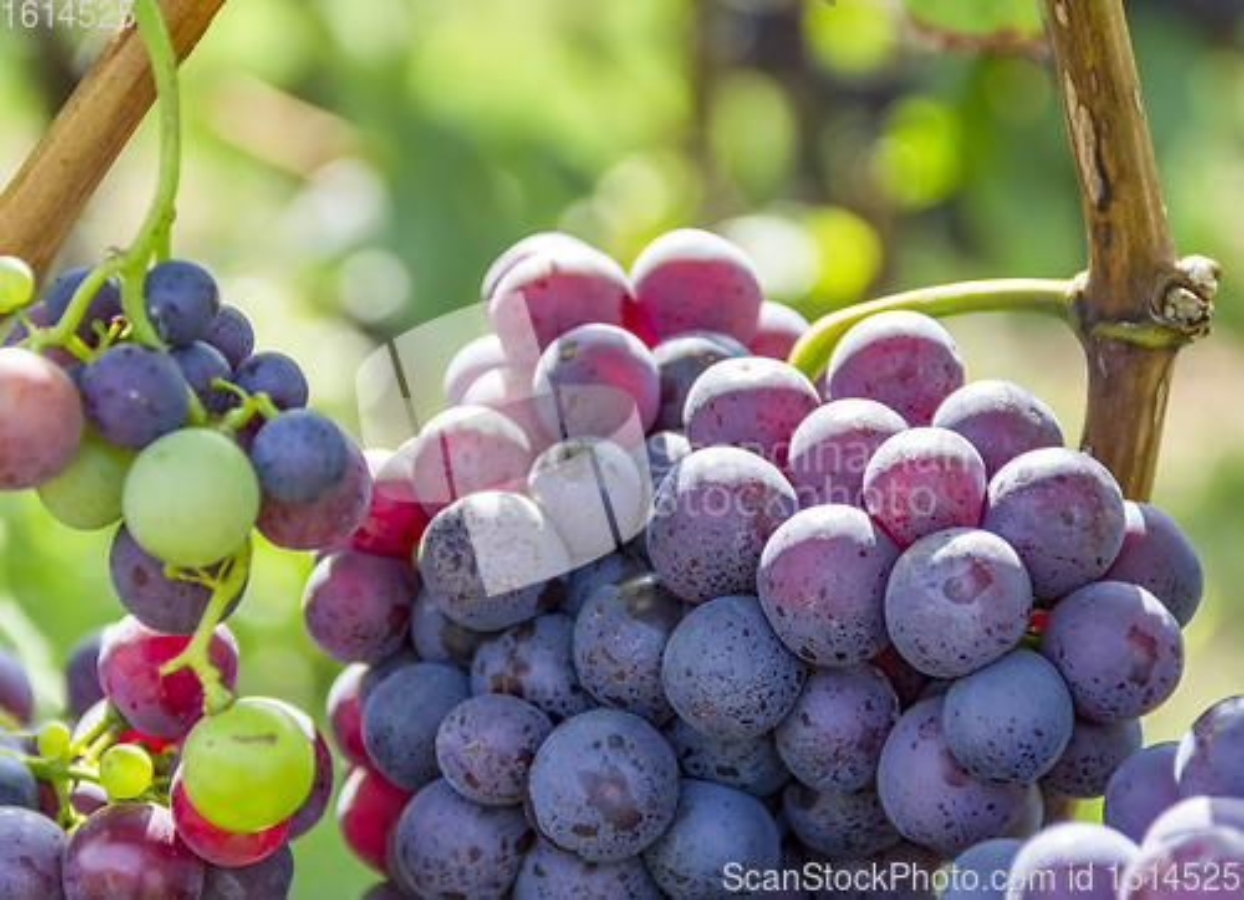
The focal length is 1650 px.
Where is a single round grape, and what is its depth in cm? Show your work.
Position in the image: (827, 585)
Endpoints: (827, 505), (832, 665)
Span in pixels = sqrt((832 - 827)**2 + (665 - 505)**2) = 160 px
Physical span ~ 1.7 cm
Distance from the camera = focal length * physical span / span in pixels = 1650 * 1.7 / 160 = 17.5 cm
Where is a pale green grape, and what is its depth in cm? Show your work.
Position in the image: (190, 498)
Endpoints: (157, 558), (227, 438)
Span in pixels = sqrt((227 - 157)**2 + (558 - 438)**2) = 139 px
Physical span ~ 1.3 cm
Distance from the camera = focal length * physical span / span in pixels = 1650 * 1.3 / 139 = 15.4 cm
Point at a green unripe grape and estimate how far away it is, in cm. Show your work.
Position in the image: (247, 766)
Endpoints: (187, 794), (309, 742)
Span in pixels = sqrt((309 - 187)**2 + (794 - 742)**2) = 133 px
Physical span ~ 1.3 cm
Distance from the camera = focal length * physical span / span in pixels = 1650 * 1.3 / 133 = 16.1 cm
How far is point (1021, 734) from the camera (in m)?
0.171
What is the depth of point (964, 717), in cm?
17.3
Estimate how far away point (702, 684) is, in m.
0.181
